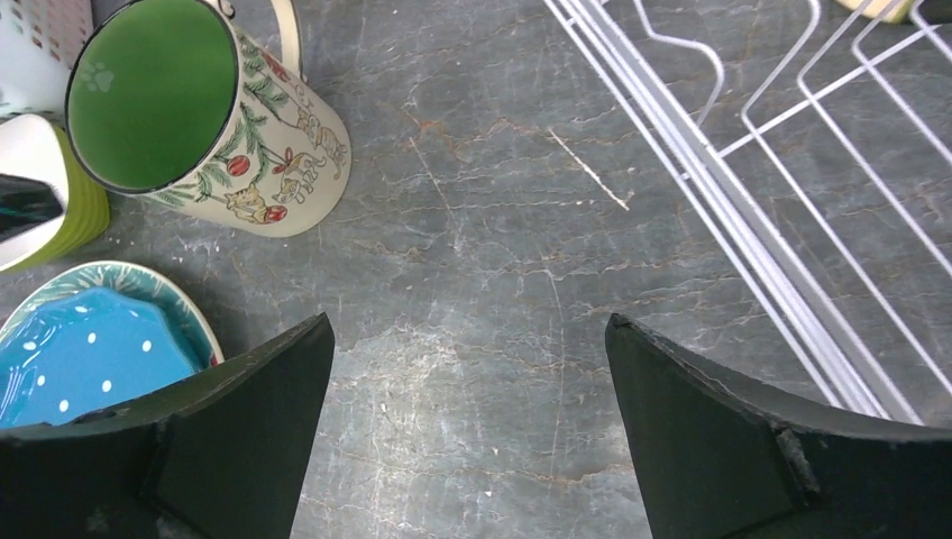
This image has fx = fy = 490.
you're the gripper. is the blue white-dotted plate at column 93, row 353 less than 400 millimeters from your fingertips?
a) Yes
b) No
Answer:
a)
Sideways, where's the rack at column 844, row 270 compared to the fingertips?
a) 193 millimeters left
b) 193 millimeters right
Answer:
b)
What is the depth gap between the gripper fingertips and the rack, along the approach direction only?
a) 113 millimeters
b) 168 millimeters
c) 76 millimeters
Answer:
c)
